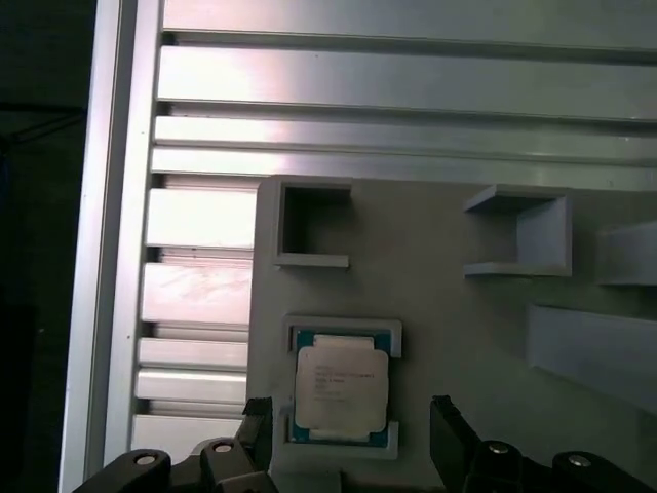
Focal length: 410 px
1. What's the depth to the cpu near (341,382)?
19.1 centimetres
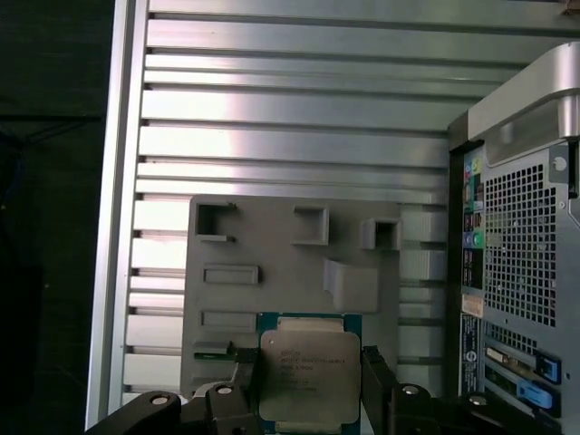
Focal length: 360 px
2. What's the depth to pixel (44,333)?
119.7 centimetres
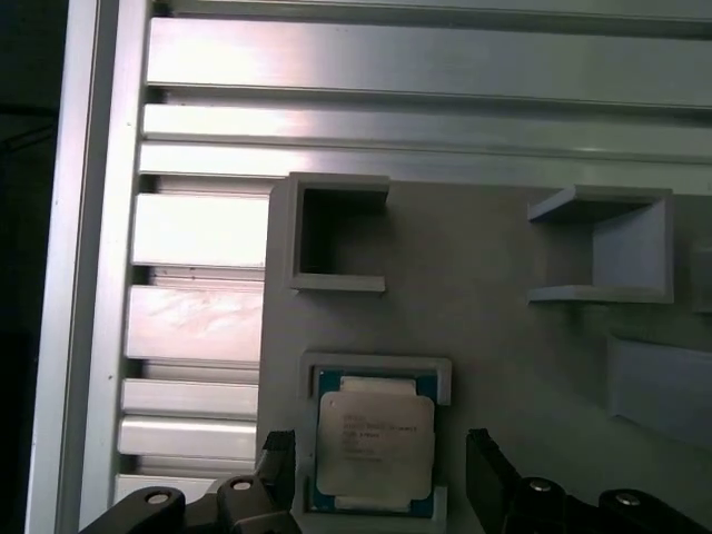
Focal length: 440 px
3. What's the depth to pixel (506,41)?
19.5 centimetres
